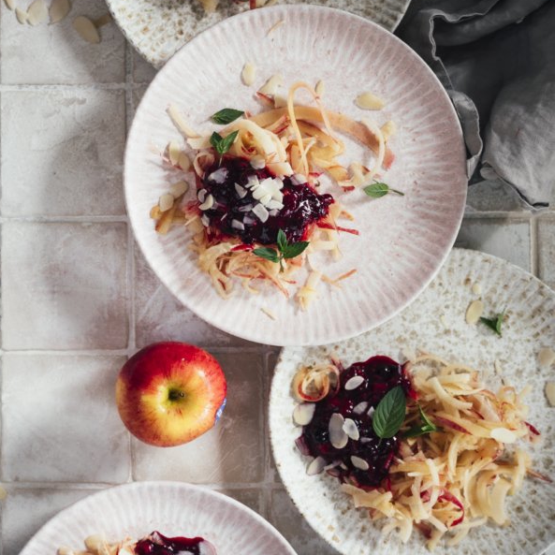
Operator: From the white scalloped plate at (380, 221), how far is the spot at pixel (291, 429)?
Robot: 160 millimeters.
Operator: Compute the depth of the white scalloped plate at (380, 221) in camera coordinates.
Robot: 869 millimeters.
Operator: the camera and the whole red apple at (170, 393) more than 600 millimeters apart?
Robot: Yes.
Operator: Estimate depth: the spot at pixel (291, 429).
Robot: 873 millimeters.
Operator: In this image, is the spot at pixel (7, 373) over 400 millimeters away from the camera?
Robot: Yes.
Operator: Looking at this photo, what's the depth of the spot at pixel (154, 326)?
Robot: 906 millimeters.
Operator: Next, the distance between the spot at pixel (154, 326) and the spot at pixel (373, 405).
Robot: 171 millimeters.
